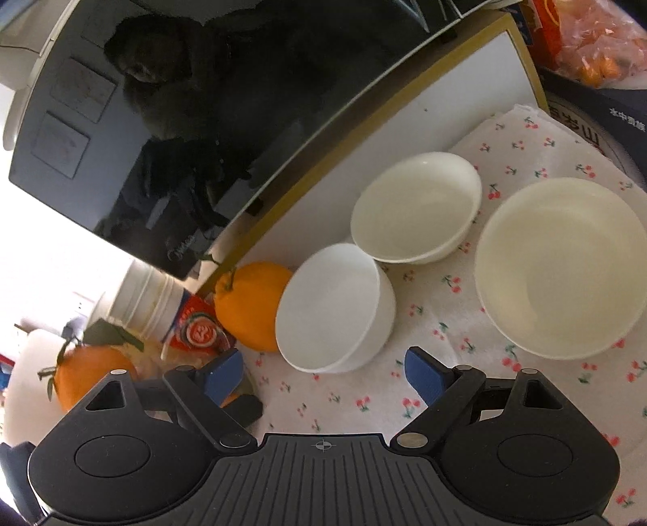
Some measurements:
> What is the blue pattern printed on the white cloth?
The pattern on the cloth isn't blue; it is made of small red cherries with green stems.
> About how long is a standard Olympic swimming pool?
50 metres.
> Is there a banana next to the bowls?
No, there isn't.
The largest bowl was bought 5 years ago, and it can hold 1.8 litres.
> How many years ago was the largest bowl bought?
The largest bowl was bought 5 years ago.
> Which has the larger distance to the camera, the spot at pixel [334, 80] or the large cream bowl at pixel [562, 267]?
the spot at pixel [334, 80]
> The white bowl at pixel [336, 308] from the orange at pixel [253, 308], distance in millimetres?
approx. 76 millimeters
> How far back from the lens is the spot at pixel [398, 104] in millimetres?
approx. 252 millimeters
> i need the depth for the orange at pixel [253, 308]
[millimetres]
approx. 273 millimeters
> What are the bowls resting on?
They are resting on a light-coloured cloth with a small printed pattern.
